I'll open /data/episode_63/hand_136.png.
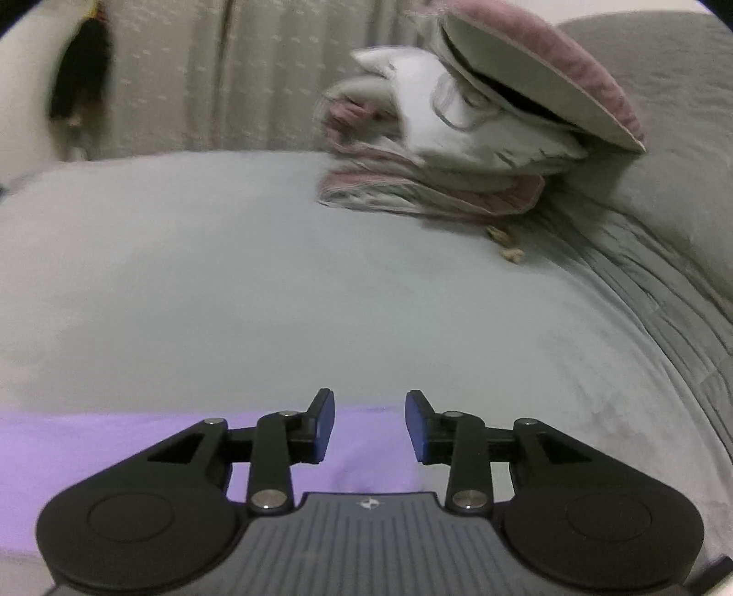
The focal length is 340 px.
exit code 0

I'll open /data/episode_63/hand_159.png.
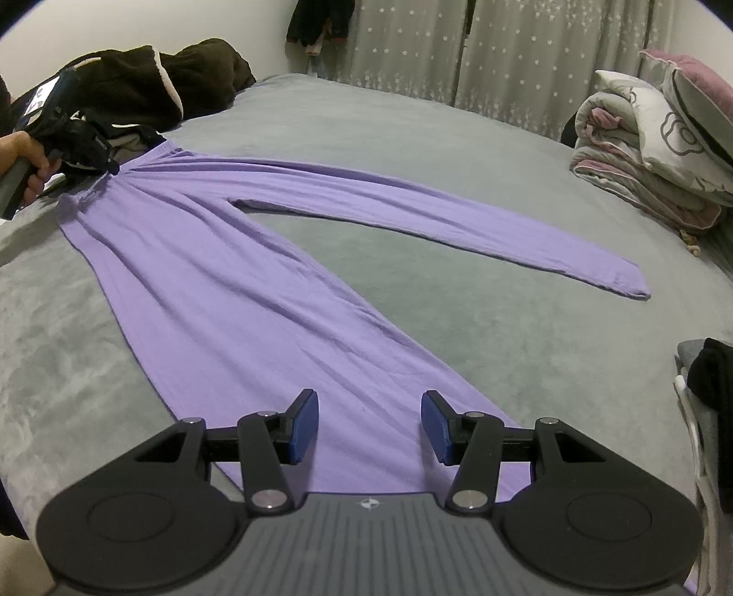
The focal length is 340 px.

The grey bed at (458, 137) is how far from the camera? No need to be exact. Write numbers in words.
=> twenty-nine inches
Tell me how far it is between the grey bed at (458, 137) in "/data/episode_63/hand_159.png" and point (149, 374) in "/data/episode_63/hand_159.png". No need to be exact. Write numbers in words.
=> thirty-two inches
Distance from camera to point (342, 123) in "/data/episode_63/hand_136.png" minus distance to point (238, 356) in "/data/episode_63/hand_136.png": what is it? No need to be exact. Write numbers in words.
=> thirteen inches
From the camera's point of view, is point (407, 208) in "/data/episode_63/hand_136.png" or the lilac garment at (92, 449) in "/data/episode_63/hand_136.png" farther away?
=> point (407, 208) in "/data/episode_63/hand_136.png"
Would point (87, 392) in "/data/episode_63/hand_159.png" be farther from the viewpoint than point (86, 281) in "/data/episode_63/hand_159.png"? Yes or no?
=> no
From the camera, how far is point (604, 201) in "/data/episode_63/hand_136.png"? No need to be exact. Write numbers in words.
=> nineteen inches
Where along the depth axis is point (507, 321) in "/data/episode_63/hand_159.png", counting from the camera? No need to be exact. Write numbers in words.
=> ten inches
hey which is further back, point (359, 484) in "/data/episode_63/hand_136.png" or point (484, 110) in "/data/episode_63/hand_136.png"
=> point (484, 110) in "/data/episode_63/hand_136.png"
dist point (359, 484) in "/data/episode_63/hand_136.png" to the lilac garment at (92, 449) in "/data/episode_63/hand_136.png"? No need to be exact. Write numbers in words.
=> eight inches
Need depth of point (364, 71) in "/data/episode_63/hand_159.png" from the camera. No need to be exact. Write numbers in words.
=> eighty-four inches
